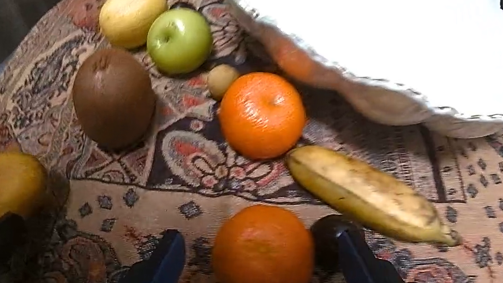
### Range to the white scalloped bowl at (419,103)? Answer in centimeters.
10.6 cm.

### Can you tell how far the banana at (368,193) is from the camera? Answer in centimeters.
It's 13.3 cm away.

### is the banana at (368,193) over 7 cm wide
No

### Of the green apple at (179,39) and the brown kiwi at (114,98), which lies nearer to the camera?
Going with the brown kiwi.

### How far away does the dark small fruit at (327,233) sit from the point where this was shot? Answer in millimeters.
That's 128 mm.

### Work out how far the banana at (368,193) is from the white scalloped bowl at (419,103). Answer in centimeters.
roughly 5.1 cm

